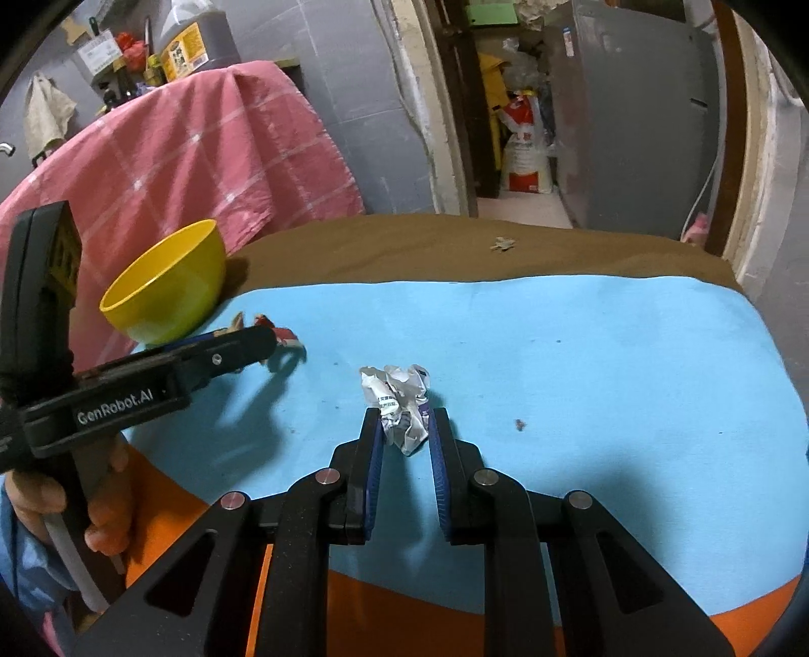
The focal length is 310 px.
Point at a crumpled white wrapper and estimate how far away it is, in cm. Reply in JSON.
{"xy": [402, 400], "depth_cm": 12.0}
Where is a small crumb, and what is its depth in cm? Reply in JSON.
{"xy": [502, 244], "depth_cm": 17.1}
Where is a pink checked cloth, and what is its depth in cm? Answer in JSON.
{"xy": [203, 162], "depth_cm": 29.6}
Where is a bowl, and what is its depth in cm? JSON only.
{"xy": [165, 283], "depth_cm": 17.8}
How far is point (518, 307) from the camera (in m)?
0.141
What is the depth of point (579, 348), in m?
0.119
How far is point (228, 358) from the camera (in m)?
0.124
